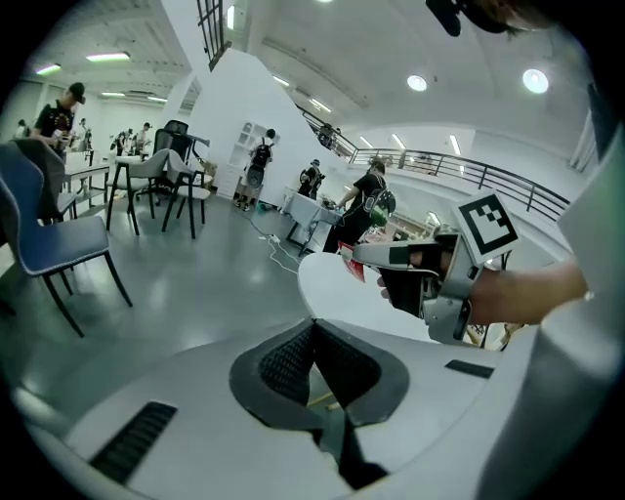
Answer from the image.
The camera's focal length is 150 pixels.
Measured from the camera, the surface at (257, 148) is 264cm away.
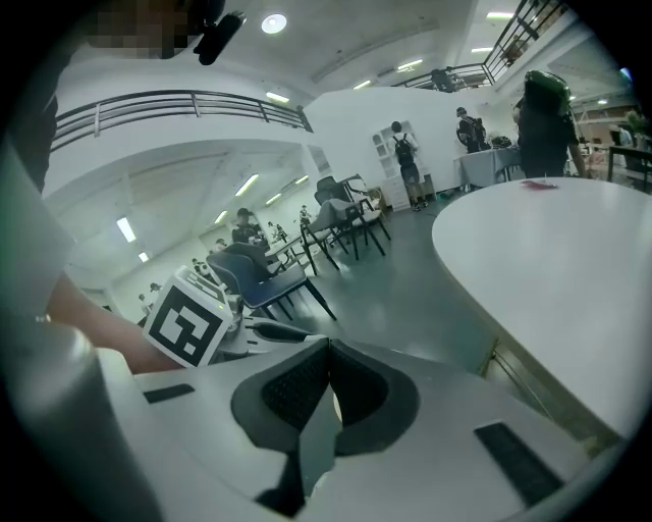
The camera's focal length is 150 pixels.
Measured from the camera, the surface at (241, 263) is 110cm away.
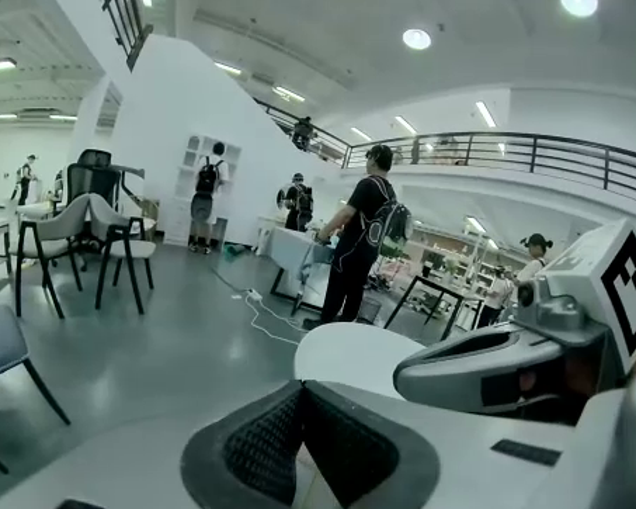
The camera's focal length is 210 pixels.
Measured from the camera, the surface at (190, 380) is 92cm away.
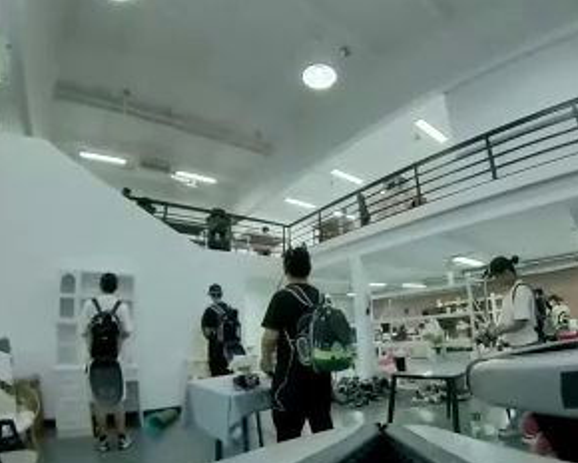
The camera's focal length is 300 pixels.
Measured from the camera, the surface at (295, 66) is 588cm away.
